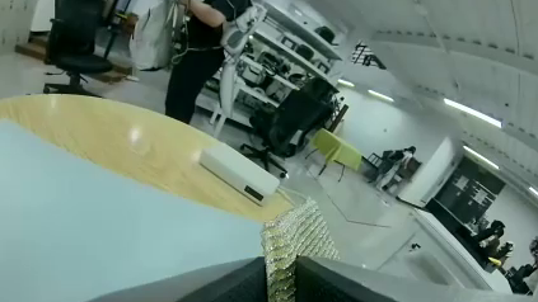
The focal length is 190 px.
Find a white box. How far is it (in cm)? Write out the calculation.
Location: (242, 173)
Opposite edges: (203, 148), (271, 193)
Size in the image = √((271 - 203)² + (193 - 148)²) = 82 px
Actual size ≈ 13.8 cm
Distance from the camera = focal length · actual size / size in the image = 190 · 13.8 / 82 = 32.0 cm
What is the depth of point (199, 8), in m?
0.878
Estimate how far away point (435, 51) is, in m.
2.472
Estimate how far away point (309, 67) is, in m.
2.840
